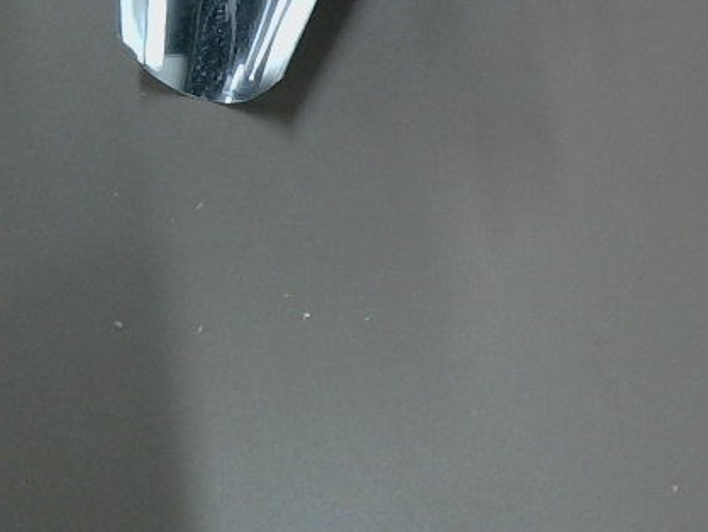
Range to the spot at pixel (500,446)? The spot at pixel (500,446) is at a depth of 35.2 cm.
Range to the spot at pixel (678,263)? The spot at pixel (678,263) is at a depth of 35.2 cm.
Range to the spot at pixel (696,232)? The spot at pixel (696,232) is at a depth of 35.2 cm.
Range to the spot at pixel (453,522)? The spot at pixel (453,522) is at a depth of 35.2 cm.
Range to the spot at pixel (33,192)? The spot at pixel (33,192) is at a depth of 34.1 cm.
